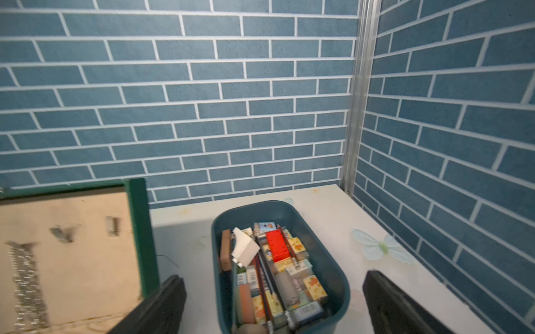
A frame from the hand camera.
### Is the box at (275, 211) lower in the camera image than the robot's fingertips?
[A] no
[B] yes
A

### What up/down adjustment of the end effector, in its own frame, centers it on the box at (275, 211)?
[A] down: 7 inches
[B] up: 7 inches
A

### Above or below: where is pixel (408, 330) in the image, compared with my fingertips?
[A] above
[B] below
B

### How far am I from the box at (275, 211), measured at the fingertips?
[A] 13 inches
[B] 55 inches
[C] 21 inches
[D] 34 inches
A

